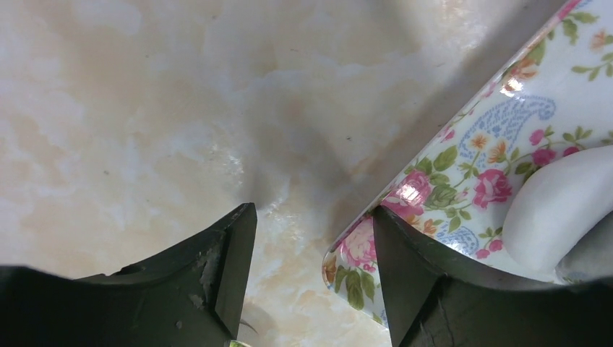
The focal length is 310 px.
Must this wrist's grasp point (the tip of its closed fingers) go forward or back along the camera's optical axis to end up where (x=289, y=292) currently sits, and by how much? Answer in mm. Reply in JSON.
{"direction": "forward", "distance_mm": 27}

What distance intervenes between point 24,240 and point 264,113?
0.498ft

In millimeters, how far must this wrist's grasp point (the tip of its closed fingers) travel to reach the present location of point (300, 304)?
65

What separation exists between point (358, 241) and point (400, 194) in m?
0.033

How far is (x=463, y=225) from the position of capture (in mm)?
154

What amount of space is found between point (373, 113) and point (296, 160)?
0.130 feet

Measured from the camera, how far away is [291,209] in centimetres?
15.3

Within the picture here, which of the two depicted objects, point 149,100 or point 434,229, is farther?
point 434,229

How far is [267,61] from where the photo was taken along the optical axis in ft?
0.410

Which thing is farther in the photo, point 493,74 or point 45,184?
point 45,184

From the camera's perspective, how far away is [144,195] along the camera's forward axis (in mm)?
153

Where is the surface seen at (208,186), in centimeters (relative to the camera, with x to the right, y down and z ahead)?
(-4.9, 0.6, 15.0)

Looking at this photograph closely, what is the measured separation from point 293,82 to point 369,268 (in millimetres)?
104

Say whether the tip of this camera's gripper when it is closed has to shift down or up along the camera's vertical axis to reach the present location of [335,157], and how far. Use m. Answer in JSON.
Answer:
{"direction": "up", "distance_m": 0.026}

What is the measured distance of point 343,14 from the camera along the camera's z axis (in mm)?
117

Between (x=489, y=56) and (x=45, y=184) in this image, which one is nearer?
(x=489, y=56)

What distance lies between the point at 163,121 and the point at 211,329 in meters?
0.091

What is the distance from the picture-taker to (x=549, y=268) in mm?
144

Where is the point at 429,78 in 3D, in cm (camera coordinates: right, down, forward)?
(4.8, -3.9, 12.6)

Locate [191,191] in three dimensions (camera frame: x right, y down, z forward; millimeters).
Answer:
(-58, 9, 151)

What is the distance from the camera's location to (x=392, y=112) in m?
0.132

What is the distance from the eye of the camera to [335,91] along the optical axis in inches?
5.09

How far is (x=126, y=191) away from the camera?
152 millimetres

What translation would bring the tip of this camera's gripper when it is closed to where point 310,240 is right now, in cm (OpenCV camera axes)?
(-0.1, 1.5, 1.2)

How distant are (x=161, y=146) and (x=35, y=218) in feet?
0.280
